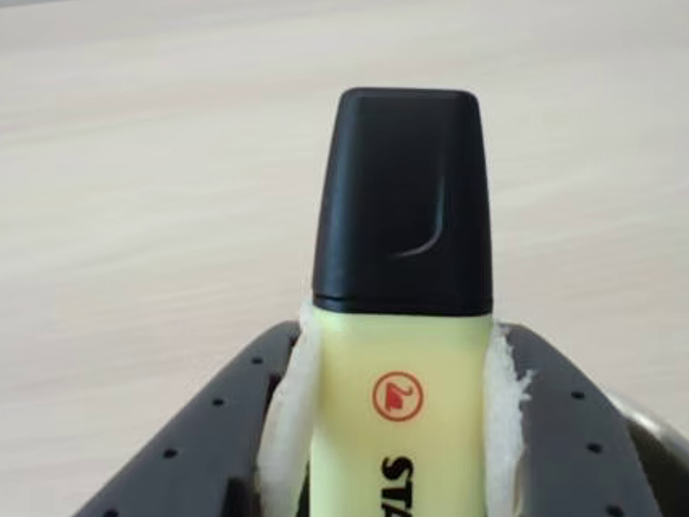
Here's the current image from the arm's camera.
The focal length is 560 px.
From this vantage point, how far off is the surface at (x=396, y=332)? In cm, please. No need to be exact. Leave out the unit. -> 11
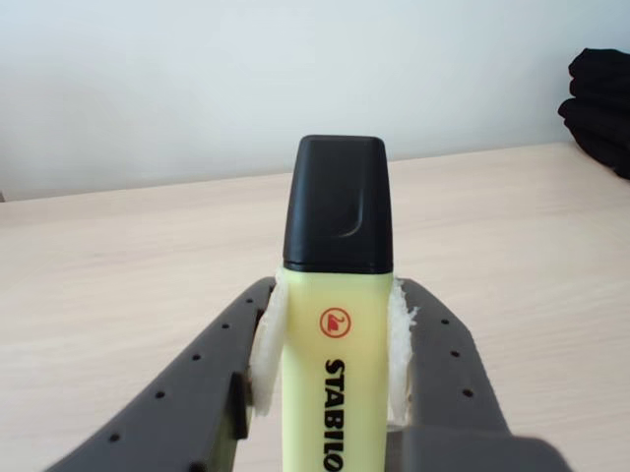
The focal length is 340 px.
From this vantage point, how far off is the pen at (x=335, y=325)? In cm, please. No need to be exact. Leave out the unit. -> 11
